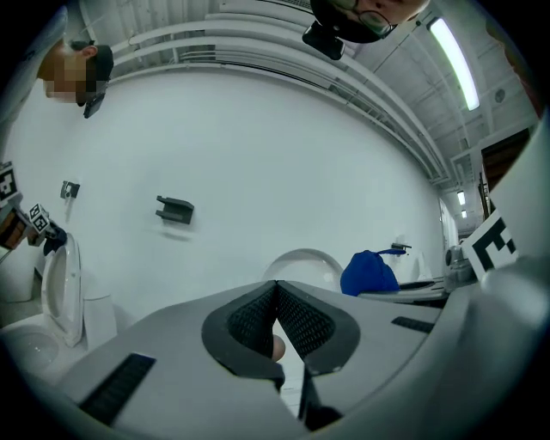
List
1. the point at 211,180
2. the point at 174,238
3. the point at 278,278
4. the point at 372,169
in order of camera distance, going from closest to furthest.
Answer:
1. the point at 278,278
2. the point at 174,238
3. the point at 211,180
4. the point at 372,169

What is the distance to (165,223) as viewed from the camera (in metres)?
0.59

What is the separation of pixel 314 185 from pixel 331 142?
0.55 metres

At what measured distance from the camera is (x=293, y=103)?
105.6cm

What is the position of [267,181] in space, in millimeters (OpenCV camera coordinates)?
(-52, -223, 791)

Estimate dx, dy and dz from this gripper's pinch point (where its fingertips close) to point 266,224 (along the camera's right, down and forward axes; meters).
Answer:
(-0.061, -0.010, 0.623)

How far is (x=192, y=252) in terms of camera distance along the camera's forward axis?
0.60 metres

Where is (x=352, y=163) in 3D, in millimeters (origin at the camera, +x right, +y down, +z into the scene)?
(725, -506, 1061)

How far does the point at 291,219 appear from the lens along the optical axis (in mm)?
777

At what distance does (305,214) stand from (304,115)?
100.3 cm

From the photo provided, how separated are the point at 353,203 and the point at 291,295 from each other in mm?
1079

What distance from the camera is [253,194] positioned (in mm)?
749

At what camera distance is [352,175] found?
3.354 ft

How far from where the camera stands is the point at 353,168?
1048 millimetres

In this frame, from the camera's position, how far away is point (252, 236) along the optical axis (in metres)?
0.70

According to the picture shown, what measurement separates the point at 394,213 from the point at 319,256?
1350 millimetres

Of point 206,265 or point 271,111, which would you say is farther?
point 271,111

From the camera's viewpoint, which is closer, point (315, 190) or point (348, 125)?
point (315, 190)

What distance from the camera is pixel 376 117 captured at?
1.32m

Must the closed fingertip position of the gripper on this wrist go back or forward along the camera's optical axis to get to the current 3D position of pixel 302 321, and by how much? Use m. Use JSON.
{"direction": "back", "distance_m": 0.040}

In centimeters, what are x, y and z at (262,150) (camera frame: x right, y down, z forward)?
(-9.3, -46.1, 83.3)

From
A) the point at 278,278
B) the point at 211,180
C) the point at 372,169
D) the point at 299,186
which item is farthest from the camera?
the point at 372,169

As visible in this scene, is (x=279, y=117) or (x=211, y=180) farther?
(x=279, y=117)

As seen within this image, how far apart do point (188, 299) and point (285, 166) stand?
1004mm

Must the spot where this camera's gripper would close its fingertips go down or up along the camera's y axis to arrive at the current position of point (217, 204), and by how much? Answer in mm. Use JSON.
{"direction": "up", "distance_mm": 122}

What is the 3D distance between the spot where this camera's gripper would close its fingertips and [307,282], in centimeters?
37.2

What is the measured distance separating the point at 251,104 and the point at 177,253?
4.222 ft
